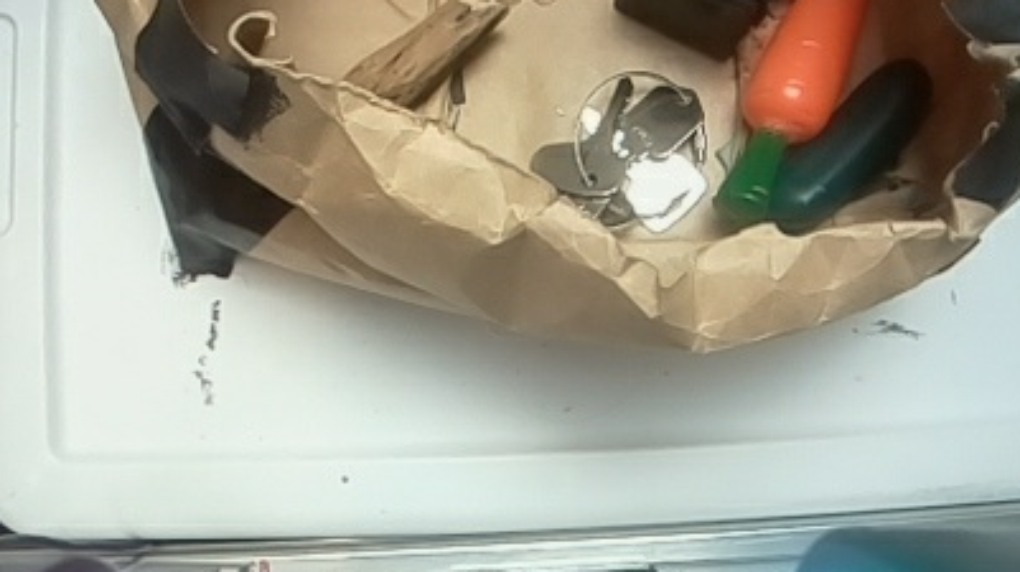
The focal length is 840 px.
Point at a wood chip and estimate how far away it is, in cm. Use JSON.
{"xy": [428, 54], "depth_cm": 28.0}
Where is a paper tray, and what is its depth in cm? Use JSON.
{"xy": [438, 212], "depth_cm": 18.5}
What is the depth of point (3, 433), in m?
0.29
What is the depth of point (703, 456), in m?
0.29
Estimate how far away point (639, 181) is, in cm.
29.6
